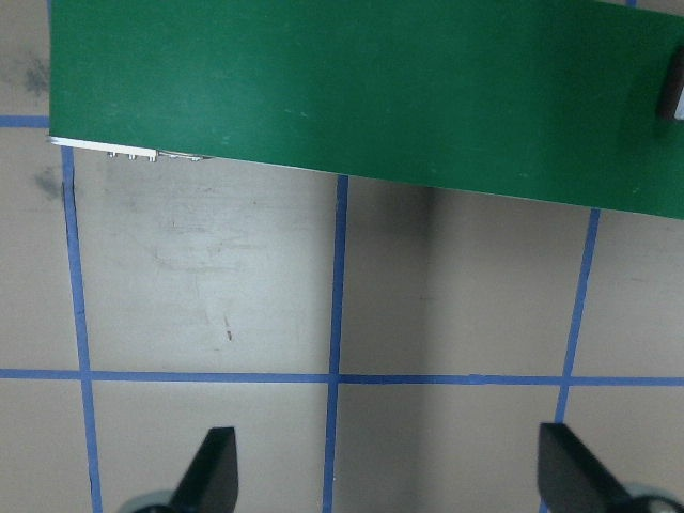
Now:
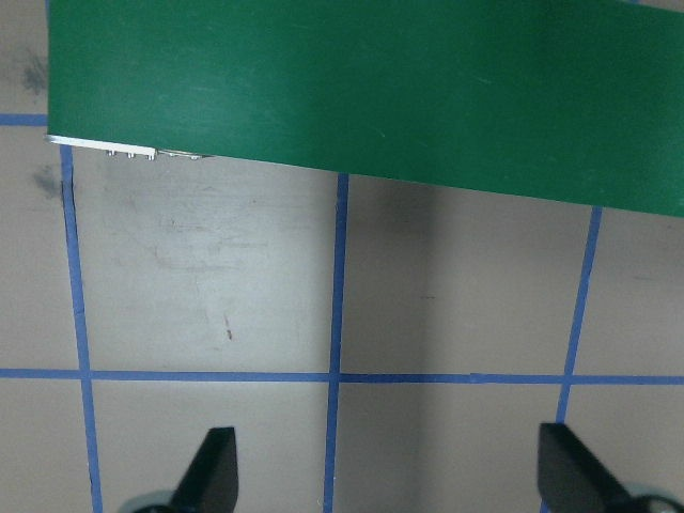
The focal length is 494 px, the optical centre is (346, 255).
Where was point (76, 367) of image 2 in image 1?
[76, 367]
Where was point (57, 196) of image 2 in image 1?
[58, 197]
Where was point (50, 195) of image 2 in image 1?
[51, 196]
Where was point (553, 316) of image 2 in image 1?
[551, 318]
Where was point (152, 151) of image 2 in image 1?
[152, 152]
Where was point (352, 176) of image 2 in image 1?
[351, 178]
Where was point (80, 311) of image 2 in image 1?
[81, 312]
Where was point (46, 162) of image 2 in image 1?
[47, 164]
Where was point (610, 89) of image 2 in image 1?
[608, 91]
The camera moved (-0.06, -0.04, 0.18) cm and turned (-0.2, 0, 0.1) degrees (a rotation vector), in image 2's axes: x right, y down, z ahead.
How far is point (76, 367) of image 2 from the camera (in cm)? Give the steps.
Match in image 1: (76, 367)
Lens distortion: small
Without the rotation = (76, 367) rotated by (0.2, 0, -0.1) degrees = (76, 366)
Disparity in y = 366 - 367 = -1 px, too small to triangulate
Estimated depth ~ 48.2 cm
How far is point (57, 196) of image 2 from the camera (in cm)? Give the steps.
Match in image 1: (58, 197)
Lens distortion: small
Without the rotation = (58, 197) rotated by (0.2, 0, -0.1) degrees = (58, 196)
Disparity in x = 58 - 57 = 1 px, too small to triangulate
Estimated depth ~ 44.0 cm
